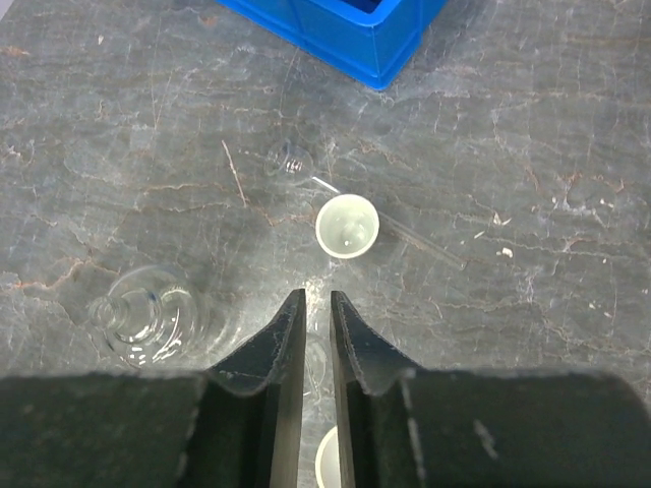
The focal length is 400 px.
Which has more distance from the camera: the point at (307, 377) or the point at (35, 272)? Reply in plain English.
The point at (35, 272) is more distant.
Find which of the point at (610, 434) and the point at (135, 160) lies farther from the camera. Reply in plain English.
My answer is the point at (135, 160).
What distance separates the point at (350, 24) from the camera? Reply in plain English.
It's roughly 27.2 centimeters from the lens.
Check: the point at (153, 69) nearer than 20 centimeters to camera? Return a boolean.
False
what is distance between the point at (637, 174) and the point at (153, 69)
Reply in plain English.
I get 42.9 centimeters.
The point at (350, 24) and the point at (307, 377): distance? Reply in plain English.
approx 25.6 centimeters
